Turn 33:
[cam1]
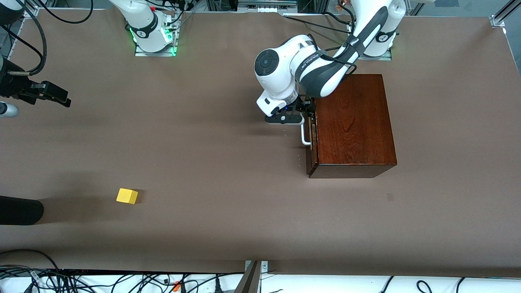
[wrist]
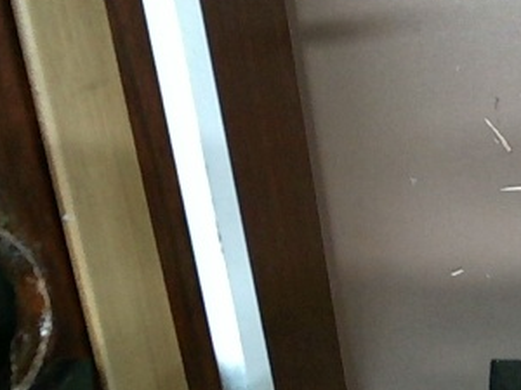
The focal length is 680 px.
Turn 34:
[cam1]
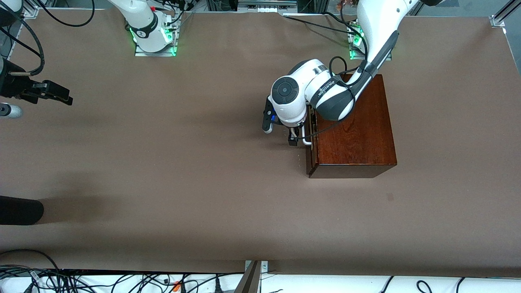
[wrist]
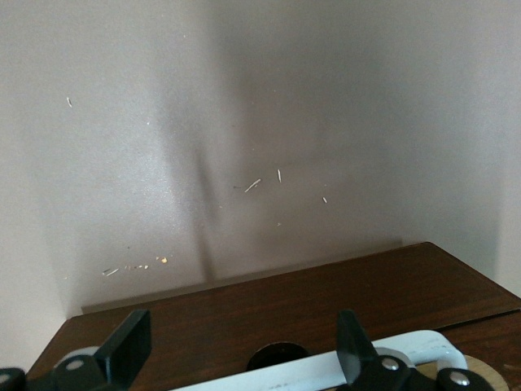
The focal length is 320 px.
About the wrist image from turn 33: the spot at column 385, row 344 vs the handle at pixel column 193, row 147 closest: the handle at pixel column 193, row 147
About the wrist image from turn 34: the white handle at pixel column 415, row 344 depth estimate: 14.1 cm
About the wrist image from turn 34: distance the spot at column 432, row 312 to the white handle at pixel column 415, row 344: 8.8 cm
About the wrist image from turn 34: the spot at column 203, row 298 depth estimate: 26.8 cm
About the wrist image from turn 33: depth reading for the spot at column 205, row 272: 15.8 cm
